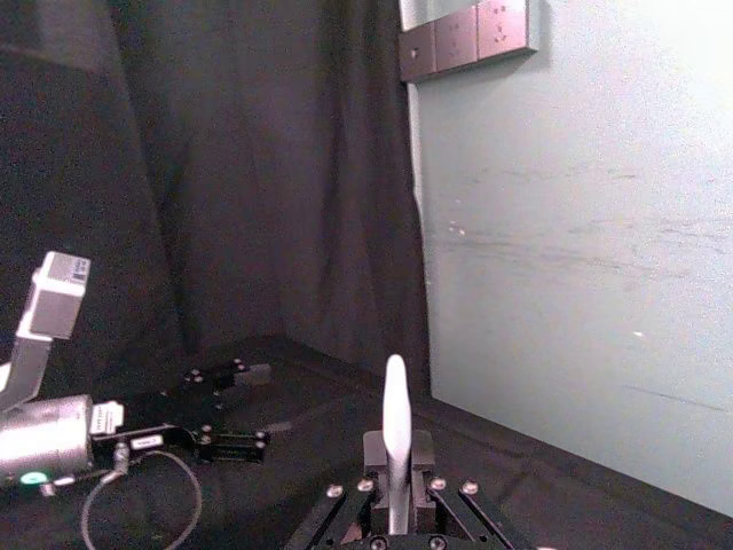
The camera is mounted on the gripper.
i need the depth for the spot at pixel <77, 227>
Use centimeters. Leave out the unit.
70.4
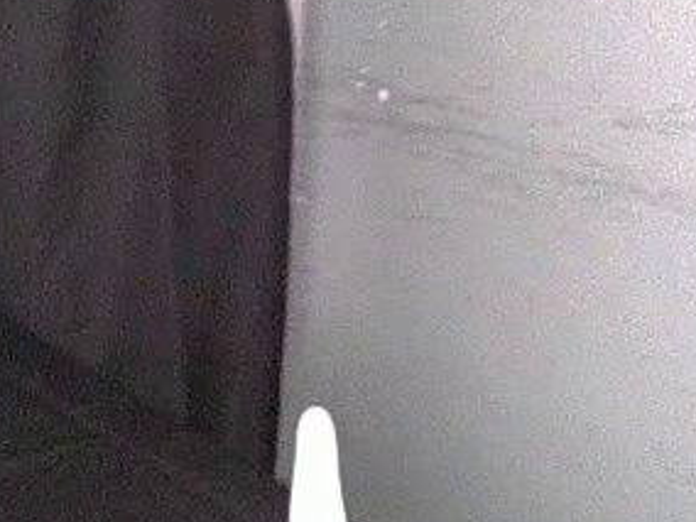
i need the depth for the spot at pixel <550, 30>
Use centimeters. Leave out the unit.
73.6
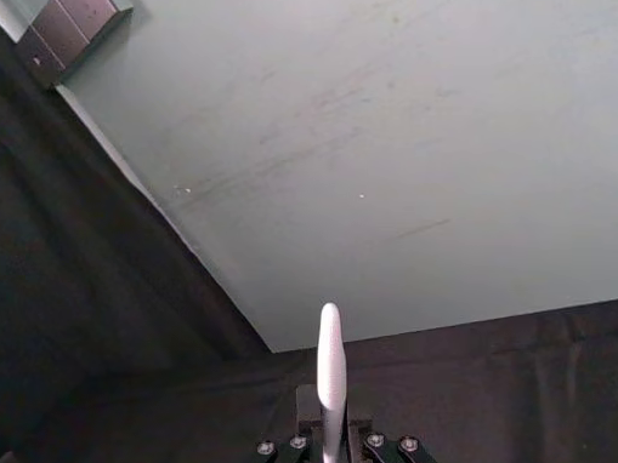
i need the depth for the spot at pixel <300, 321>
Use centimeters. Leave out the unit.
103.0
